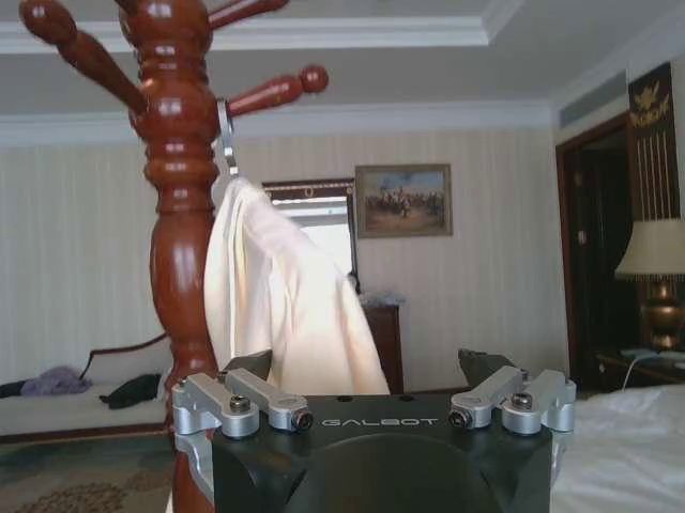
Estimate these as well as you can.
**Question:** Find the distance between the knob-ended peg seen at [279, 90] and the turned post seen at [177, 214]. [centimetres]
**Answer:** Close to 16.0 cm.

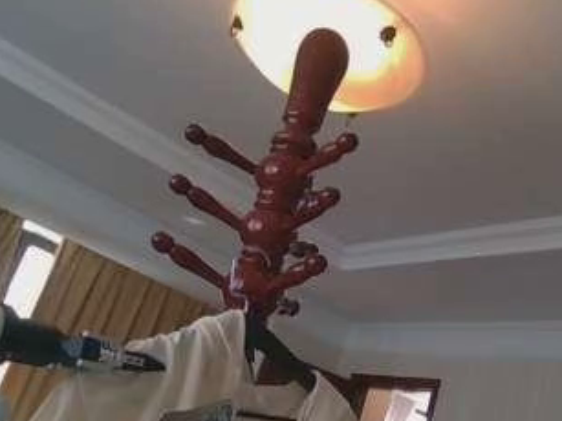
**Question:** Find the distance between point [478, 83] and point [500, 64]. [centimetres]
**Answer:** Close to 14.7 cm.

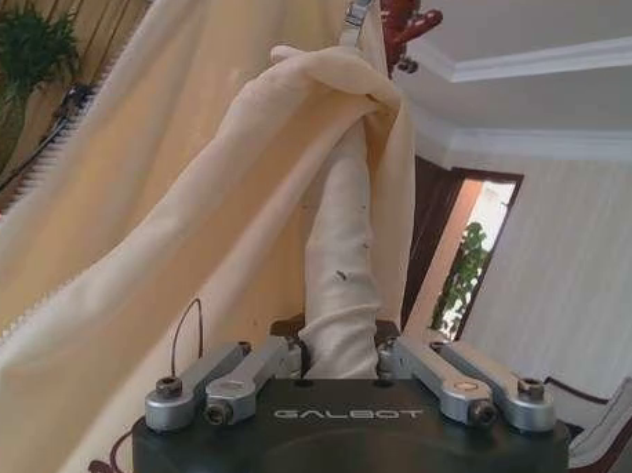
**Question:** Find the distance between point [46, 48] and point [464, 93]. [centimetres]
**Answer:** Close to 328.5 cm.

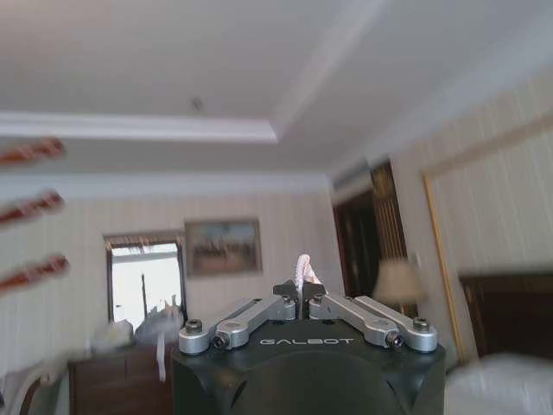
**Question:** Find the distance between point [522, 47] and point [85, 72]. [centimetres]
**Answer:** Close to 256.2 cm.

